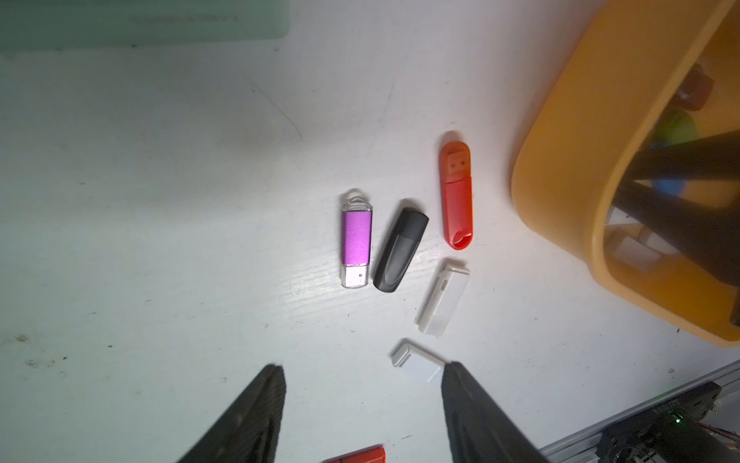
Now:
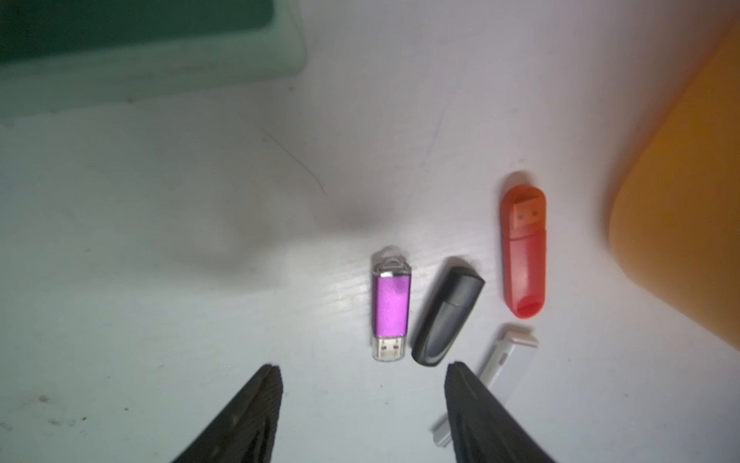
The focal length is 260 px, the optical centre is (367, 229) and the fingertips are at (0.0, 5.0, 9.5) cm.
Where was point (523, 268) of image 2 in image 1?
[455, 207]
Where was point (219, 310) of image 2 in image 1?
[207, 244]
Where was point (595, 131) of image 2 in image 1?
[502, 103]
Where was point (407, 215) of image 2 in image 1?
[369, 161]
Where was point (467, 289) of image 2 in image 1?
[416, 224]
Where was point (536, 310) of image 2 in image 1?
[466, 242]
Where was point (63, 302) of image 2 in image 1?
[53, 236]
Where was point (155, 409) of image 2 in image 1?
[140, 346]
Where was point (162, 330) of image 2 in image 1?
[150, 265]
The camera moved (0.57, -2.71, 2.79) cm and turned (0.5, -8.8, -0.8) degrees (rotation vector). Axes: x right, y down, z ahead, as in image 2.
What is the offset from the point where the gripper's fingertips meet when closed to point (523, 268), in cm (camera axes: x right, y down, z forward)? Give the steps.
In image 1: (455, 207)
Lens distortion: small
With the camera's turn undone = (455, 207) rotated by (-0.5, 8.8, 0.8) degrees = (503, 209)
Shift in y = 209 − 268 = -59 px
Pixels from centre = 209 − 229 = -20 px
Depth = (focal length × move down − pixels from centre × move ahead) / shift = (260 × (-2.71) − (-20) × 2.79) / (-59) = (-704.6 − (-55.8)) / (-59) = -648.8 / (-59) = 11.0 cm
Right of the camera = (x − centre x) × depth / focal length = (523 − 367) × 11.0 / 260 = 6.6 cm
Down from the camera = (y − centre y) × depth / focal length = (268 − 229) × 11.0 / 260 = 1.6 cm
Offset = (right, down, depth) − fingertips = (6.6, 1.6, 11.0) − (0.0, 5.0, 9.5) = (6.6, -3.4, 1.5) cm
Is that point where the fingertips would close? no
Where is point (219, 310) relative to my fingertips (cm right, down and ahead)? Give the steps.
In image 1: (207, 244)
Lens distortion: small
With the camera's turn undone = (207, 244) rotated by (-0.5, 8.8, 0.8) degrees = (257, 243)
Shift in y = 243 − 310 = -67 px
Pixels from centre = 243 − 229 = 14 px
Depth = (focal length × move down − pixels from centre × move ahead) / shift = (260 × (-2.71) − 14 × 2.79) / (-67) = (-704.6 − 39.06) / (-67) = -743.66 / (-67) = 11.1 cm
Right of the camera ≈ -6.3 cm
Down from the camera ≈ 3.3 cm
Offset = (right, down, depth) − fingertips = (-6.3, 3.3, 11.1) − (0.0, 5.0, 9.5) = (-6.3, -1.7, 1.6) cm
Is that point where the fingertips would close? no
